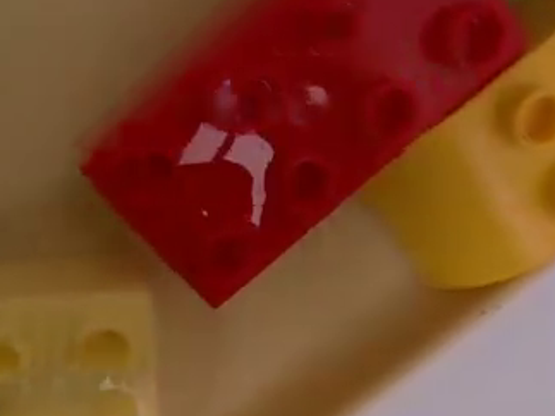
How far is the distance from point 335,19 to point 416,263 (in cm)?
5.4

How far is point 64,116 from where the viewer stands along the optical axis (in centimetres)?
11.5

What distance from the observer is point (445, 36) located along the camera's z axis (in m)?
0.10

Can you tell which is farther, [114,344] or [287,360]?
[287,360]

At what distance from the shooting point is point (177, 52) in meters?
0.12

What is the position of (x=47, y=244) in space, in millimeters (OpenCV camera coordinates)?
(-42, 7, 119)

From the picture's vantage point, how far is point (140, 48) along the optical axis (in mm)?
115

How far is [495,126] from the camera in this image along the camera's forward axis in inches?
4.39

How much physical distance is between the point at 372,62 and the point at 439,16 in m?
0.01

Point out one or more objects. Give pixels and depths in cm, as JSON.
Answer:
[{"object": "pale yellow block", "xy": [55, 384], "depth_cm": 10.4}, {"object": "longer red block", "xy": [304, 88], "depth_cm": 10.2}]

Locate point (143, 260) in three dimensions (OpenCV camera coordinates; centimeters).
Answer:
(-2.5, 1.0, 12.4)

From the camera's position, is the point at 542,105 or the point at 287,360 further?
the point at 287,360

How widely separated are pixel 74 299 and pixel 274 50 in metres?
0.05

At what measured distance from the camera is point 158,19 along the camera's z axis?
0.378ft

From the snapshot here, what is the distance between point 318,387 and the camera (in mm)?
136

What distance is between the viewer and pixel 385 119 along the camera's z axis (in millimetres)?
106

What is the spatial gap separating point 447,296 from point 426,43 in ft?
0.17
